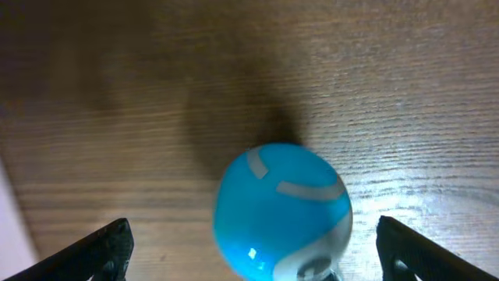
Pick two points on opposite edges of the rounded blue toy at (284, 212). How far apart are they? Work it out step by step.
Actual span ≈ 5.3 cm
Edges: (214, 212), (351, 212)
Span in pixels = 351 − 214 = 137 px
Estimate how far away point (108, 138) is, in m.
0.142
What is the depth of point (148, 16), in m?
0.124
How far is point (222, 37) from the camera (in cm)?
12.4
